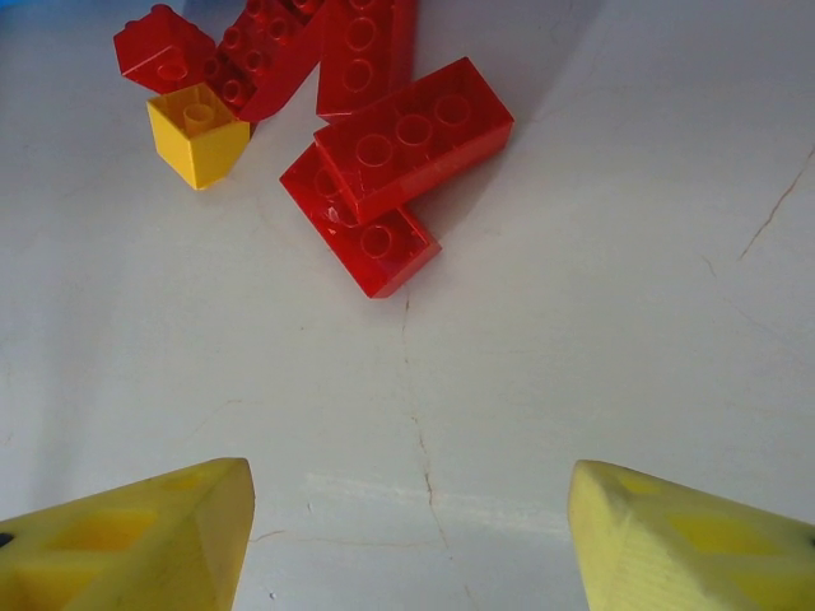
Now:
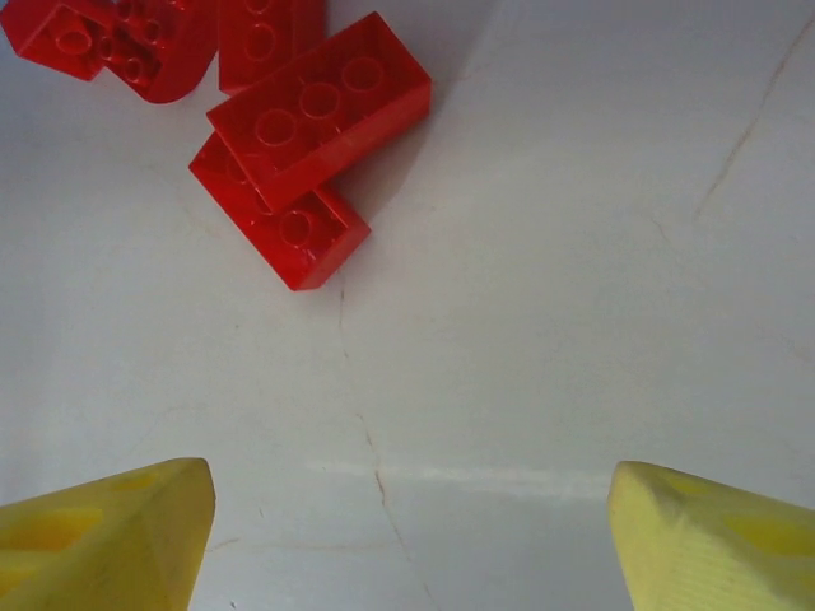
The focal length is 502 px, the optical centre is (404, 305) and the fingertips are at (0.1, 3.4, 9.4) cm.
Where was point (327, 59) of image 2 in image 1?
[421, 94]
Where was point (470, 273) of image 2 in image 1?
[530, 293]
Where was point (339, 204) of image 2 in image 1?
[416, 222]
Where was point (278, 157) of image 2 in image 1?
[374, 176]
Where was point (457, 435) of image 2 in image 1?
[507, 443]
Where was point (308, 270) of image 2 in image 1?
[384, 280]
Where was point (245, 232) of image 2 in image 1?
[327, 240]
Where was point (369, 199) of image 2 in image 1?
[441, 221]
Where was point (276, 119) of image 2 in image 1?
[374, 142]
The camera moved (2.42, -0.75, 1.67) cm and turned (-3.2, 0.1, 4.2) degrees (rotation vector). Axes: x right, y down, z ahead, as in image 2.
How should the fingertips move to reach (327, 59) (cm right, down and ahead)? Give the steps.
Match in image 1: (421, 94)
Lens distortion: small
Corrected for the turn = (421, 94) rotated by (3.2, -0.1, -4.2) degrees = (404, 60)
Parallax in x = 404 - 327 = 77 px
Pixels from centre = 404 - 404 = 0 px
Depth = (focal length · move right - pixels from centre · move ahead) / parallax = (502 · 2.42 - 0 · 1.67) / 77 = (1214.84 - 0) / 77 = 1214.84 / 77 = 15.8 cm
Right of the camera = (x - centre x) · depth / focal length = (327 - 404) · 15.8 / 502 = -2.4 cm
Down from the camera = (y - centre y) · depth / focal length = (59 - 305) · 15.8 / 502 = -7.7 cm
Offset = (right, down, depth) - fingertips = (-2.4, -7.7, 15.8) - (0.1, 3.4, 9.4) = (-2.5, -11.1, 6.4) cm
Between the fingers? no
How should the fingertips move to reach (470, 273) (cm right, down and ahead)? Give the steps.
Match in image 1: (530, 293)
Lens distortion: small
Corrected for the turn = (530, 293) rotated by (3.2, -0.1, -4.2) degrees = (527, 256)
Parallax in x = 527 - 470 = 57 px
Pixels from centre = 527 - 404 = 123 px
Depth = (focal length · move right - pixels from centre · move ahead) / parallax = (502 · 2.42 - 123 · 1.67) / 57 = (1214.84 - 205.41) / 57 = 1009.43 / 57 = 17.7 cm
Right of the camera = (x - centre x) · depth / focal length = (470 - 404) · 17.7 / 502 = 2.3 cm
Down from the camera = (y - centre y) · depth / focal length = (273 - 305) · 17.7 / 502 = -1.1 cm
Offset = (right, down, depth) - fingertips = (2.3, -1.1, 17.7) - (0.1, 3.4, 9.4) = (2.2, -4.5, 8.3) cm
Between the fingers? no
